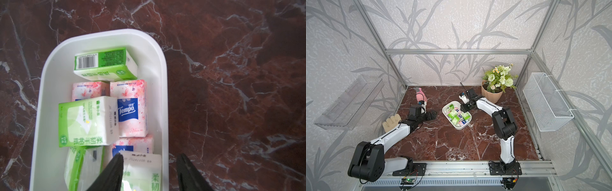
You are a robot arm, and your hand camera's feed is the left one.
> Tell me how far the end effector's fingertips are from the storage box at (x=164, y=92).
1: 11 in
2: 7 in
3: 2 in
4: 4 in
3
